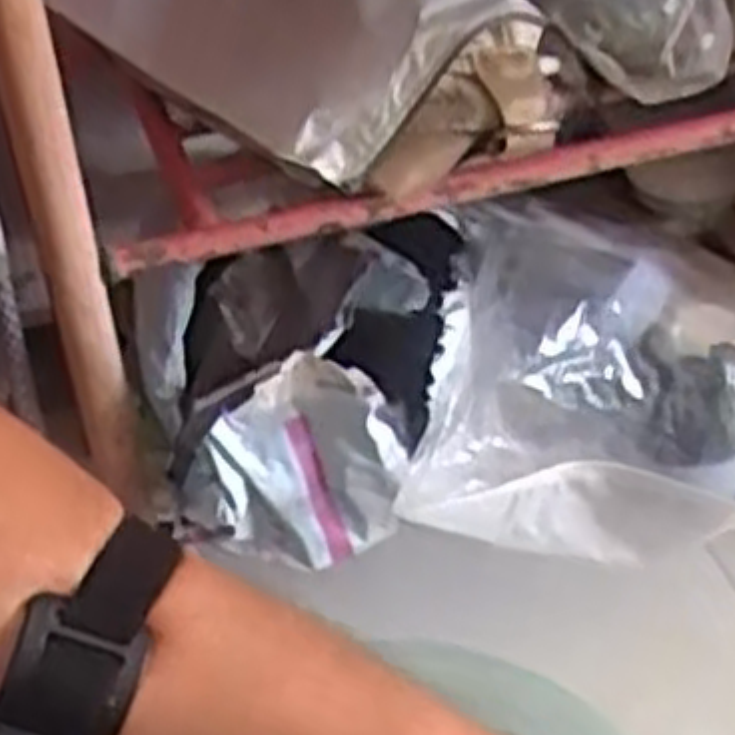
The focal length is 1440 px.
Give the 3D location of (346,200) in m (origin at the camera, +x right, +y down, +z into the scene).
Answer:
(-0.012, -0.092, 0.807)

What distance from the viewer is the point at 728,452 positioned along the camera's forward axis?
88.4 centimetres

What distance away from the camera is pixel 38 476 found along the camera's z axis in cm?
39.6

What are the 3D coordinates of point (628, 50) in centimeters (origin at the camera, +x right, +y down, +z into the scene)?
(14.7, -17.9, 85.1)

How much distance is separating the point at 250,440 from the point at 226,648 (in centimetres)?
44.2

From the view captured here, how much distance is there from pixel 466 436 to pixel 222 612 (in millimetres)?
449

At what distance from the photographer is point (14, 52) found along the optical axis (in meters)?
0.69

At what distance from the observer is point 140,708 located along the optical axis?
38.8 centimetres

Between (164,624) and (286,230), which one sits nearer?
(164,624)

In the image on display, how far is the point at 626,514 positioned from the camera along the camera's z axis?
918 mm

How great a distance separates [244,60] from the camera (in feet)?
2.85

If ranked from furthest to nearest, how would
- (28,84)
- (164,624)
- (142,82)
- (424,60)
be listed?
(142,82)
(424,60)
(28,84)
(164,624)

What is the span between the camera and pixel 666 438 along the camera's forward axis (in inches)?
35.26

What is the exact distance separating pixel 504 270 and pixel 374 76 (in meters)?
0.15

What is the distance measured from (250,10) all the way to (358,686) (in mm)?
562

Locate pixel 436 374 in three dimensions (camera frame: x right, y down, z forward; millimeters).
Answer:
(40, 4, 842)

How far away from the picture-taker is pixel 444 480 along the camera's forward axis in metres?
0.84

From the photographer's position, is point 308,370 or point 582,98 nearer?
point 308,370

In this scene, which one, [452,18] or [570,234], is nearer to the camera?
[452,18]

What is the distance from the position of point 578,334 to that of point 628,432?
7.8 cm

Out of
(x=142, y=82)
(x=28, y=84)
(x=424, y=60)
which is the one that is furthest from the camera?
(x=142, y=82)

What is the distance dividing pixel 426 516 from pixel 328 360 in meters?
0.12

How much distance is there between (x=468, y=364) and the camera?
2.771 feet
